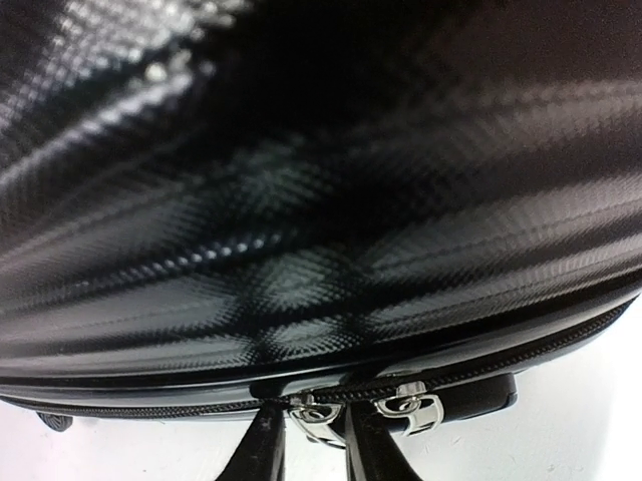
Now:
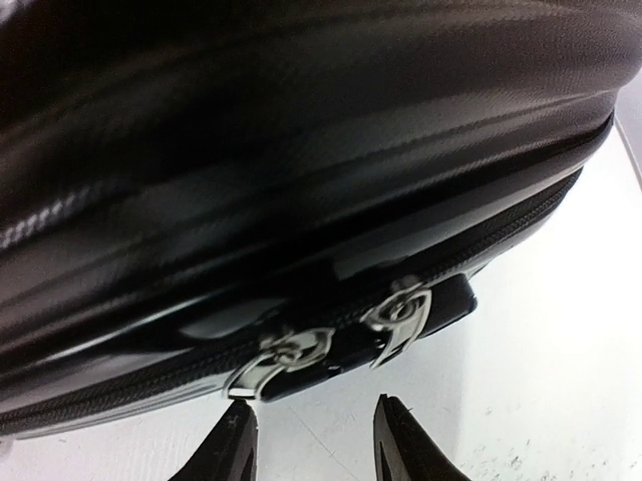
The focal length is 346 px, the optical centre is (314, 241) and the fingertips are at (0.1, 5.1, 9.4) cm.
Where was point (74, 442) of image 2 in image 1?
[173, 426]
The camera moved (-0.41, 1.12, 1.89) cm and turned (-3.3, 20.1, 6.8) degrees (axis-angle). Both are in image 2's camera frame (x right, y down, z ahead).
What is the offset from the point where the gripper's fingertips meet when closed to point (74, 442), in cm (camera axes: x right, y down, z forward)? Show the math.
In image 1: (173, 426)
Lens distortion: too large to triangulate
Depth ≈ 15.5 cm
Right of the camera ≈ -15.0 cm
Down from the camera ≈ 12.6 cm
Offset = (right, down, depth) − fingertips = (-15.0, 12.6, 15.5) − (0.1, 5.1, 9.4) = (-15.1, 7.5, 6.1) cm
If I closed now, would that point be between the fingertips? no
